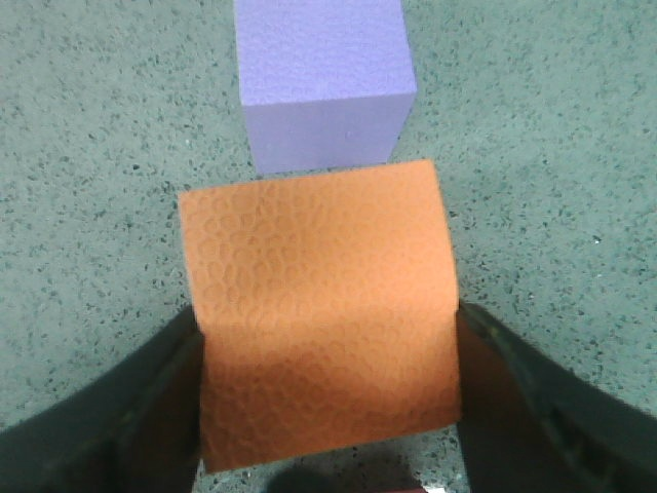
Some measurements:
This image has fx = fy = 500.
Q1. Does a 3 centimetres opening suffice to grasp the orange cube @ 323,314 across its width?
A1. Nope

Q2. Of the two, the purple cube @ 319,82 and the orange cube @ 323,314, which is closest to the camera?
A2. The orange cube

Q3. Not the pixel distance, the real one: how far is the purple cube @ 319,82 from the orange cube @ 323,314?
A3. 0.10 metres

